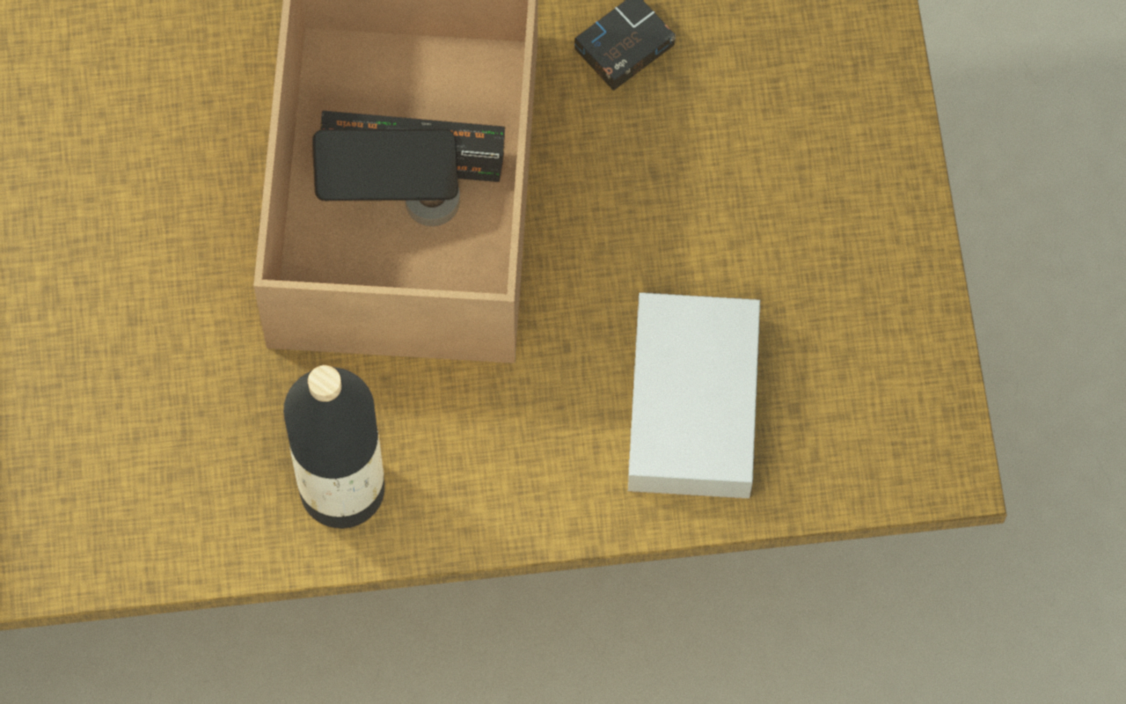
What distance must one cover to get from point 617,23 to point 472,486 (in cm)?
54.1

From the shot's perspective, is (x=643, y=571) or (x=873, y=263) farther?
(x=643, y=571)

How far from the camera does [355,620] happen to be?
3.97 m

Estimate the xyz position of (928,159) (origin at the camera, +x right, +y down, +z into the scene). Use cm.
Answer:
(39.2, -20.6, 350.4)

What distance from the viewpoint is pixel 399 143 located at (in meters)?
3.41

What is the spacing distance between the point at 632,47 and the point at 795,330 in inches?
14.13

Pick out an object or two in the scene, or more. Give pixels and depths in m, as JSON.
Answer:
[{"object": "bottle", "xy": [335, 446], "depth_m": 3.127}]

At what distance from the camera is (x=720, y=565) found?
4.00m

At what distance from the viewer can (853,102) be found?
3.53 metres

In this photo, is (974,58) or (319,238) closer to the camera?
(319,238)

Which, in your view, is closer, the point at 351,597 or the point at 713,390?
the point at 713,390

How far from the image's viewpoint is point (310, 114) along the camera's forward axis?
351.4 cm

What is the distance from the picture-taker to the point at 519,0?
11.350 ft

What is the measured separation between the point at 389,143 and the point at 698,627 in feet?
2.83

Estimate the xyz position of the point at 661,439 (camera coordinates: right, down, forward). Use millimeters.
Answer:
(101, 89, 3331)

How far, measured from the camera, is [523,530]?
3348mm

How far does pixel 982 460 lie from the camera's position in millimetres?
3380

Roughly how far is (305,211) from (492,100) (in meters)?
0.24
